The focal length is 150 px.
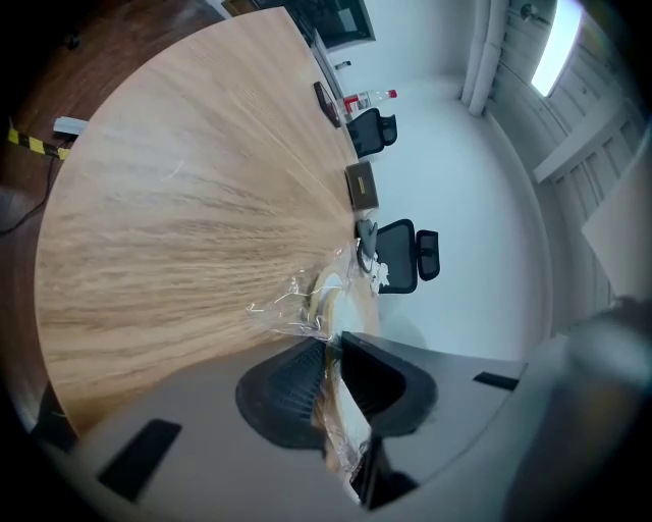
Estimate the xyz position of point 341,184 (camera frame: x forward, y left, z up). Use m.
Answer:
(0.316, -0.030, 0.164)

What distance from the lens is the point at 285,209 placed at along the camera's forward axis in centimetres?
11.7

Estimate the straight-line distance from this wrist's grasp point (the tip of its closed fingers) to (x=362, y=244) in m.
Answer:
0.277

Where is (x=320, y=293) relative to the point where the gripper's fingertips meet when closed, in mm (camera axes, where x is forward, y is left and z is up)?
(21, 14, 24)

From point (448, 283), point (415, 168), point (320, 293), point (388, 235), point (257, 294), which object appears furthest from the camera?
point (415, 168)

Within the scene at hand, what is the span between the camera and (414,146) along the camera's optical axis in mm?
1392

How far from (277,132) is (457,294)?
1738 mm

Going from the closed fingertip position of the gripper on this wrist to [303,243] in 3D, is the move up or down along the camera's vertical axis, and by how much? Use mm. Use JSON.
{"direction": "up", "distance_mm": 68}

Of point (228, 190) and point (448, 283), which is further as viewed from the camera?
point (448, 283)

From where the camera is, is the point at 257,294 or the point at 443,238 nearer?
the point at 257,294

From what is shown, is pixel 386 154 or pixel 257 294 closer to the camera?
pixel 257 294

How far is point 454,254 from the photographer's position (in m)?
1.230

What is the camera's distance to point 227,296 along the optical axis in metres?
0.064

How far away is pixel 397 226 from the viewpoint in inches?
36.96

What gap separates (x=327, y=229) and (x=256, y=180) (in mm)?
122

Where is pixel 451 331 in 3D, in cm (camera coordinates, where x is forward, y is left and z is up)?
(118.1, -120.9, -71.1)

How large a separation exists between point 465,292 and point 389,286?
878 millimetres

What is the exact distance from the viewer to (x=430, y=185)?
1341 millimetres

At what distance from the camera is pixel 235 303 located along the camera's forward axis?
68 mm

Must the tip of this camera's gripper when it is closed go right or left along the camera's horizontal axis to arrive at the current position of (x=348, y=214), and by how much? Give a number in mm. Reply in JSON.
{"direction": "right", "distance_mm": 40}

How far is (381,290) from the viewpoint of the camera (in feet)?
3.538

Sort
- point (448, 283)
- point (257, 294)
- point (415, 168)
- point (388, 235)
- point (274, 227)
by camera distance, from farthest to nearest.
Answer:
1. point (415, 168)
2. point (448, 283)
3. point (388, 235)
4. point (274, 227)
5. point (257, 294)

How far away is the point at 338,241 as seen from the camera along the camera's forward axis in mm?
240

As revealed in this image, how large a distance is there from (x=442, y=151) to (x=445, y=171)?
278 mm

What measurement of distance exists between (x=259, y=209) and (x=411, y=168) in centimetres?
188.8

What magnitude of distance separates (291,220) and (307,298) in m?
0.068

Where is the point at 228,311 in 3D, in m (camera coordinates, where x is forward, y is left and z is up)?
(0.063, 0.047, -0.025)
